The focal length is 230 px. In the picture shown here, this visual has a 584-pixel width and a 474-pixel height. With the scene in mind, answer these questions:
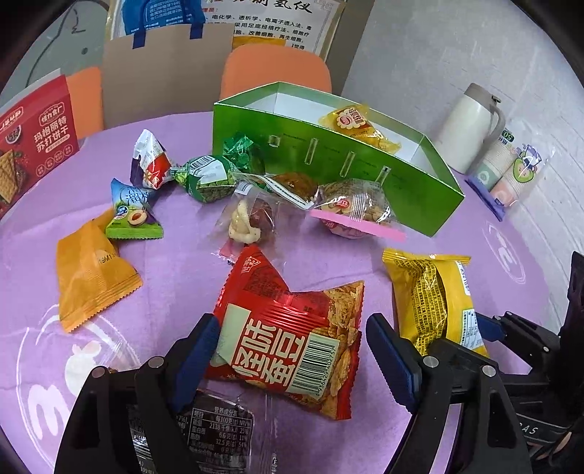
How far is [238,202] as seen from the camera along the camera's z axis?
0.143 meters

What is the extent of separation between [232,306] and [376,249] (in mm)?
141

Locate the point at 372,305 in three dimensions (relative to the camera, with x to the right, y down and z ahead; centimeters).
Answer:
(6.0, 3.7, 15.9)

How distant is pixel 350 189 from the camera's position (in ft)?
0.535

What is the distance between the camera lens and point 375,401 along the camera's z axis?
115mm

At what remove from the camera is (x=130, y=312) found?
11.5cm

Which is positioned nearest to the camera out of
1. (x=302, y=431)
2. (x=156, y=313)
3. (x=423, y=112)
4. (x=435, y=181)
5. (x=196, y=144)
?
(x=302, y=431)

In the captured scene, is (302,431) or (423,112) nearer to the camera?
(302,431)

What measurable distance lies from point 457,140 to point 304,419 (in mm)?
633

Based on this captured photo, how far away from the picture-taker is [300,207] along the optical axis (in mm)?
135

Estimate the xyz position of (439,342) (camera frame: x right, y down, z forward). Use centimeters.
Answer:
(9.5, 5.6, 11.6)

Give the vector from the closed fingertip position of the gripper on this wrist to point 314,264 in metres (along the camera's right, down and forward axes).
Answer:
(0.016, -0.028, 0.040)

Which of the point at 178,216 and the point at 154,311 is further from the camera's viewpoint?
the point at 178,216

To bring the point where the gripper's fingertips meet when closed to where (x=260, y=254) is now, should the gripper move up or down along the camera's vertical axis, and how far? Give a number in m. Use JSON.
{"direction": "up", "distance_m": 0.036}

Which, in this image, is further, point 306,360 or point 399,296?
point 399,296

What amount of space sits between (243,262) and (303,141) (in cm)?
13.4

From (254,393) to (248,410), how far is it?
0.011 metres

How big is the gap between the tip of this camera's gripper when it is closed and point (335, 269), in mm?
58

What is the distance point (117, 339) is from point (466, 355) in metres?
0.219

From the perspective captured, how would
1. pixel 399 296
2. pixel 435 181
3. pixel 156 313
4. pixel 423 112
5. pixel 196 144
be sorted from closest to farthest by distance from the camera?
pixel 156 313 → pixel 399 296 → pixel 435 181 → pixel 196 144 → pixel 423 112

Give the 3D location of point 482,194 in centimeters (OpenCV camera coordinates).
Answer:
(46.8, -15.3, 39.5)

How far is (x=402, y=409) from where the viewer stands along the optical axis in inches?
4.46

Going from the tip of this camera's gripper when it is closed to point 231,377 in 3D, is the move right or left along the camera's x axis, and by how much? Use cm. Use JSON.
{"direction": "left", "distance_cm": 3.2}

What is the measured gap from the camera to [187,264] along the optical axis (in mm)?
146

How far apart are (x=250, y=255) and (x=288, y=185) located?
0.067 meters

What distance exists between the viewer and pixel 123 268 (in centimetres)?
11.7

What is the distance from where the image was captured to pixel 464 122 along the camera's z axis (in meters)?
0.358
